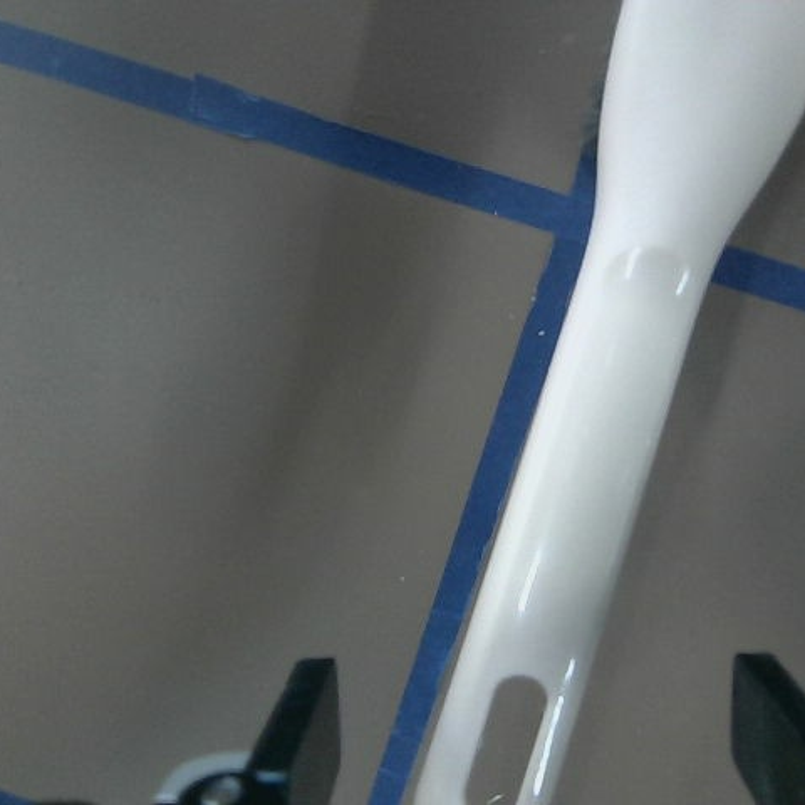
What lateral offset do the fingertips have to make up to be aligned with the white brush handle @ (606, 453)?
Right: 0.5 in.
